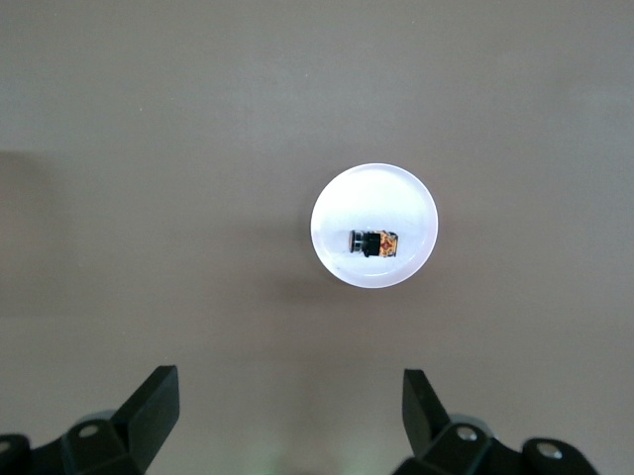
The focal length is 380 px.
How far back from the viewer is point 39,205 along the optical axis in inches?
22.66

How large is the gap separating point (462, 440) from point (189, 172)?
0.537 m

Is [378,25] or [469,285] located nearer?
[378,25]

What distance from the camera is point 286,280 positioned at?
1.955 feet

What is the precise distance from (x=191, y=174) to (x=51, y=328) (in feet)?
1.146

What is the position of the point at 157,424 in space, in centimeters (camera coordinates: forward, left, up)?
(12.9, 5.5, -6.3)

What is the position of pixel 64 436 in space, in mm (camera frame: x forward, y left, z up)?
(103, 69, -54)

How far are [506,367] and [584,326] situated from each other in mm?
139

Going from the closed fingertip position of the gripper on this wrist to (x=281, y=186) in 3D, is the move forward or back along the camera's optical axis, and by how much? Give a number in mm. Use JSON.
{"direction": "forward", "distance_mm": 402}

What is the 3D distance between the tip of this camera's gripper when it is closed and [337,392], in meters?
0.510

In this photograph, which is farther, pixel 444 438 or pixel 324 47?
pixel 324 47

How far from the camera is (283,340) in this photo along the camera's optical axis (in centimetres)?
61.7

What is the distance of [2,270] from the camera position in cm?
59.8

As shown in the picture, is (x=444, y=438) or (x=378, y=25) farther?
(x=378, y=25)

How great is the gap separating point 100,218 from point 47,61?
228 millimetres

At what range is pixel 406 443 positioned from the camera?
0.652 meters

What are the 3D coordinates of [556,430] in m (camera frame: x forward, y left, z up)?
(0.644, -0.402, -0.326)

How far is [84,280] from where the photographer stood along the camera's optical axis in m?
0.600

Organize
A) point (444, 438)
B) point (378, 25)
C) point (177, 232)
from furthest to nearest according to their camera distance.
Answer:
point (177, 232), point (378, 25), point (444, 438)

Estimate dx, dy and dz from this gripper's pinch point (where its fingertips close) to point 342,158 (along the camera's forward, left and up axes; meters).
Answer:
(0.393, -0.044, 0.176)

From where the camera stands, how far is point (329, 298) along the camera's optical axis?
60.1 centimetres

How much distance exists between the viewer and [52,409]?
2.125ft

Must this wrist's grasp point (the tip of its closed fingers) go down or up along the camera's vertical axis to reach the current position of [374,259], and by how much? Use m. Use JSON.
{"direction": "up", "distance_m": 0.028}

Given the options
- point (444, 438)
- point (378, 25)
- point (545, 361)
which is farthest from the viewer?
point (545, 361)

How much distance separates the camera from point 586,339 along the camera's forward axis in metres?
0.610

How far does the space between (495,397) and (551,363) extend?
0.105 m

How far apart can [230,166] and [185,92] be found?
119 millimetres
